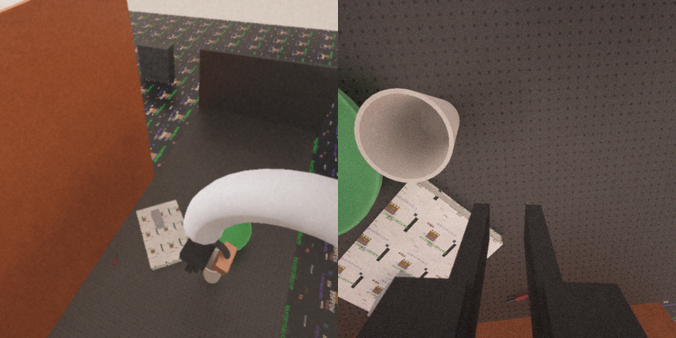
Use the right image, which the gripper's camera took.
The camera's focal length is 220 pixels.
How far off is the cup seen at column 406, row 134 from the fingertips in each gripper direction, in cm? Number only. Positive means right and down and forward.
[-9.8, -1.8, 12.4]
How far off is the book seen at column 405, row 243 from the fingertips in each gripper direction, in cm? Number only. Positive means right and down and forward.
[-13.3, 12.8, 15.2]
How far off is the plug seen at column 518, row 298 from the fingertips in each gripper direction, in cm? Number only. Use signs: + is right and down and forward.
[1.5, 25.0, 18.0]
